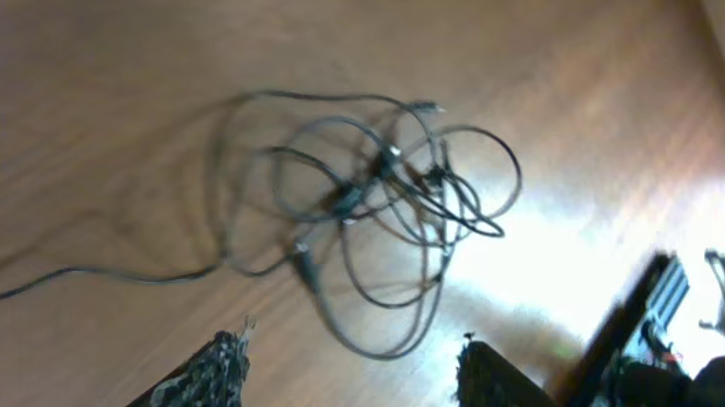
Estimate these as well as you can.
Please identify which of pixel (x=354, y=252) and pixel (x=94, y=183) is nearest the camera.
A) pixel (x=94, y=183) B) pixel (x=354, y=252)
A
Do you think pixel (x=546, y=26) or pixel (x=350, y=69) is closer to the camera?
A) pixel (x=350, y=69) B) pixel (x=546, y=26)
A
Can you tell how far pixel (x=116, y=73) is from the camera?
A) 14.8 centimeters B) 21.2 centimeters C) 30.4 centimeters
C
Depth estimate for pixel (x=150, y=124), please.
A) 45.3 centimeters B) 31.4 centimeters C) 65.4 centimeters D) 21.7 centimeters
B
